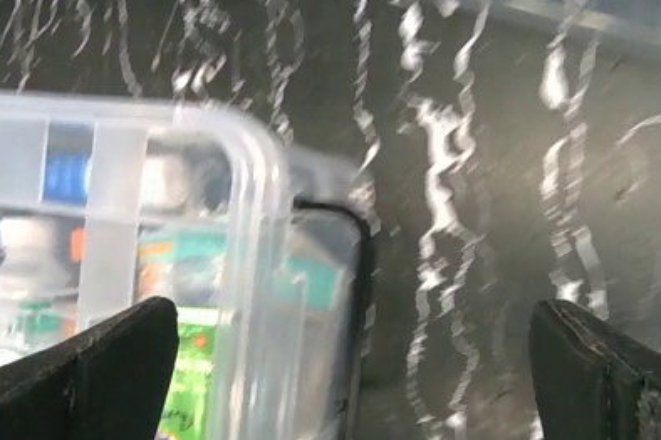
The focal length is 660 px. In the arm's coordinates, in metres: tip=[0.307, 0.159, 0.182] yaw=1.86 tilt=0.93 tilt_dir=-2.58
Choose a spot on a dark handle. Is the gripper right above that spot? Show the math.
Dark handle: at (366, 251)
Where the gripper would land: (484, 274)
Error right in the picture ≈ -0.058 m
Error up in the picture ≈ 0.010 m
Picture right, in the arm's axes = (cos(yaw), sin(yaw)) = (cos(1.86), sin(1.86)) = (-0.285, 0.958)
Picture up, in the arm's axes = (-sin(yaw), cos(yaw)) = (-0.958, -0.285)
Move = error right × picture right + error up × picture up = -0.058 × (-0.285, 0.958) + 0.010 × (-0.958, -0.285) = (0.007, -0.058) m
Target = tip + move = (0.307, 0.159) + (0.007, -0.058) = (0.314, 0.101) m
Distance to move = √(0.007² + (-0.058)²) = 0.058 m
Lined up (within 0.02 m)? 0.058 ≥ 0.02, so no
